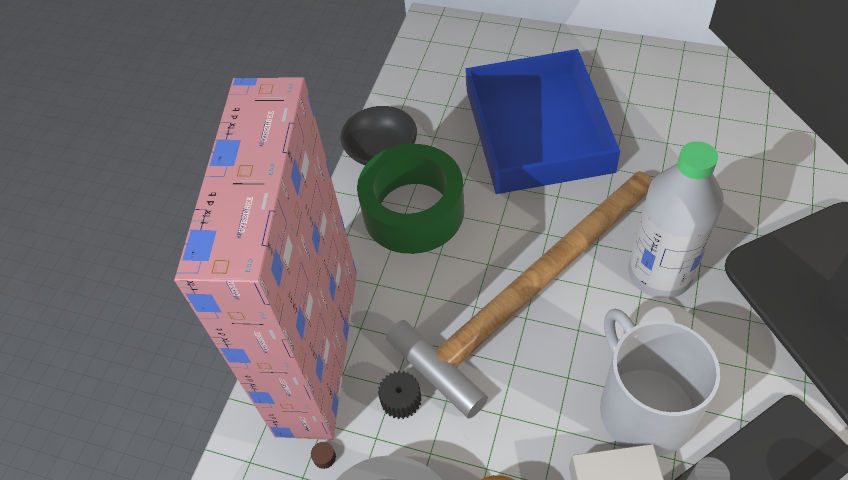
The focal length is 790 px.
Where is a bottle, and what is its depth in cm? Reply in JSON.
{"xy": [677, 223], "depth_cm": 67.1}
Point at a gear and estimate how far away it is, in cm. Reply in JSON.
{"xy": [399, 394], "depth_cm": 71.0}
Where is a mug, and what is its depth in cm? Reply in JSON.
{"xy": [658, 381], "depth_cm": 71.9}
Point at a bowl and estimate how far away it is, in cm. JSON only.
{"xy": [376, 132], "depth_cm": 91.7}
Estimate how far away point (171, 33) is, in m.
2.247
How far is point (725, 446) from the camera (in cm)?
67.7
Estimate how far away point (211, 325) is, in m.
0.540
